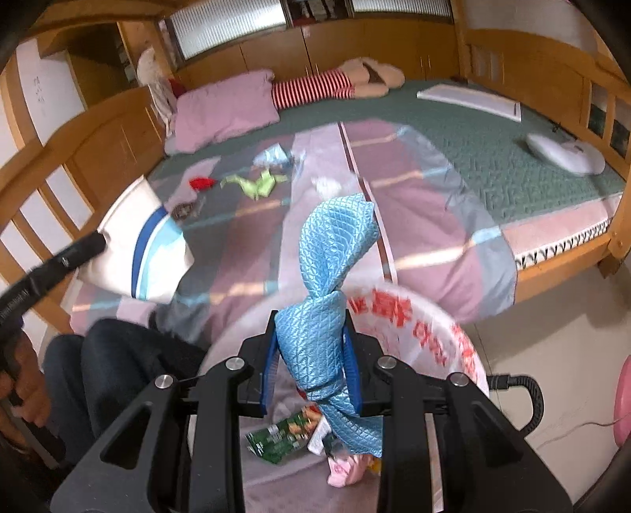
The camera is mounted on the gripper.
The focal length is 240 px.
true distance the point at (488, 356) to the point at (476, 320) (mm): 317
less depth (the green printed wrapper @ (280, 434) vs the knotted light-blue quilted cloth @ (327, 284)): knotted light-blue quilted cloth
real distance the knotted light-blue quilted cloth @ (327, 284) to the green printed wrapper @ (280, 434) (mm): 261
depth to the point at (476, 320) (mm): 304
